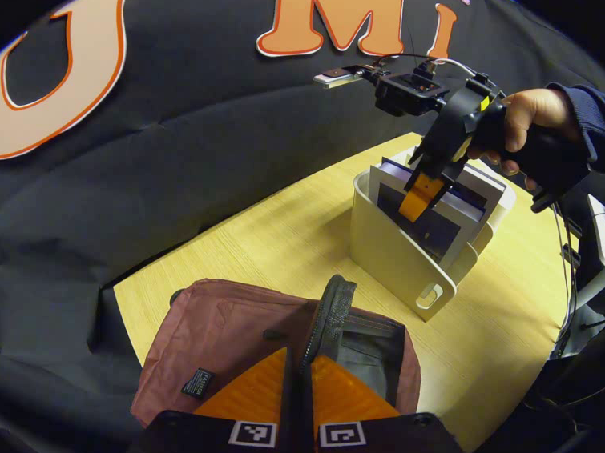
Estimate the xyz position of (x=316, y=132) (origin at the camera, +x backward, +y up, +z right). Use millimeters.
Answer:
(-540, 241, 34)

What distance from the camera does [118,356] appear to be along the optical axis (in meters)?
0.347

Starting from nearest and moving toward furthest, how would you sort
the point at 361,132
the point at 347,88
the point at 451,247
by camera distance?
the point at 451,247 < the point at 347,88 < the point at 361,132

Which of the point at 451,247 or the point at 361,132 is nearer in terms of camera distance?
the point at 451,247

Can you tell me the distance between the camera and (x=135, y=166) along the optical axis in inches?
12.58

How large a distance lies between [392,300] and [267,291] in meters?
0.238

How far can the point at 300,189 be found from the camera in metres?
0.678

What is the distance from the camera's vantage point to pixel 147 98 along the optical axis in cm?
25.1

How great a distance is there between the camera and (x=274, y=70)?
0.337 m

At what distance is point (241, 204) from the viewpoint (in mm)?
587

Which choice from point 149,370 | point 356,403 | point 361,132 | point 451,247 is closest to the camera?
point 356,403

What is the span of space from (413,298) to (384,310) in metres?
0.058

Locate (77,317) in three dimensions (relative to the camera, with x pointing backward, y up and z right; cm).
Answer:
(-32.8, -19.1, -44.6)

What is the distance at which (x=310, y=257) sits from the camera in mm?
519

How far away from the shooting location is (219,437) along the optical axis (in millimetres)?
49

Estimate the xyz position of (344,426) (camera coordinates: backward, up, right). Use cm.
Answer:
(-5.9, -7.4, 1.5)

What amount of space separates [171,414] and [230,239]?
521 millimetres

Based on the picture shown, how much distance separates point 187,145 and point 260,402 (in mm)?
394

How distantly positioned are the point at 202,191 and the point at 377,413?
474 mm

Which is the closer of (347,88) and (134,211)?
(134,211)

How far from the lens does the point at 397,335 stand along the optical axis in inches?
12.70

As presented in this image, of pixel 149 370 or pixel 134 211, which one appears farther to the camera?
pixel 134 211

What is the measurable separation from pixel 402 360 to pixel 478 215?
248 millimetres
